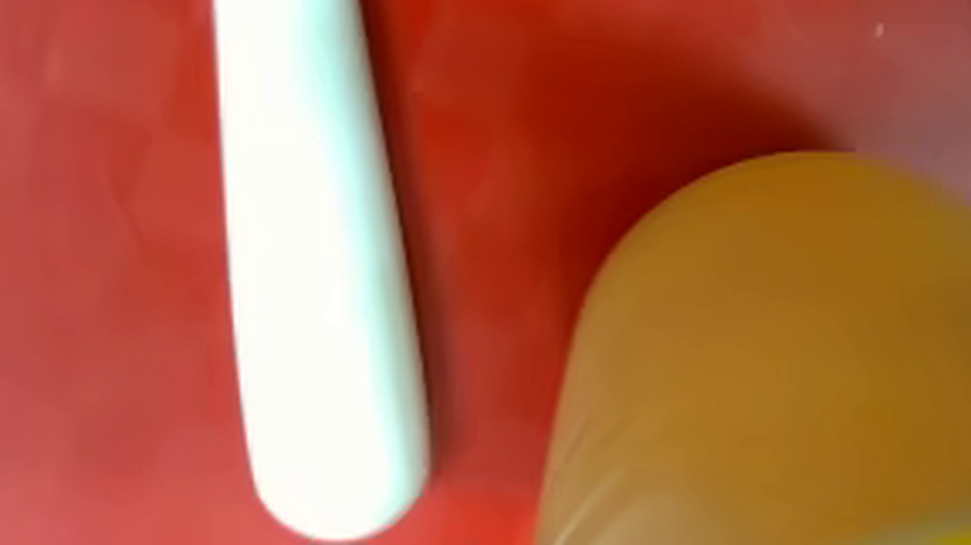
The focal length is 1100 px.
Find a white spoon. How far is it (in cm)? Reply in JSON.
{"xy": [333, 384], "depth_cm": 13.1}
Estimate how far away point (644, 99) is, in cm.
13.4
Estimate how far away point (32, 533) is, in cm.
13.9
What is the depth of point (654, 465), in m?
0.08
